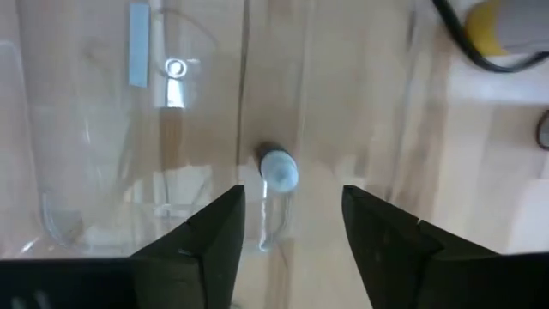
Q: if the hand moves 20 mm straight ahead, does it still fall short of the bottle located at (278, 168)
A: yes
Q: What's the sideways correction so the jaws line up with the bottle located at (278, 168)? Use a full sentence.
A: With respect to the gripper tips, the lateral displacement of the bottle located at (278, 168) is 8 mm to the left.
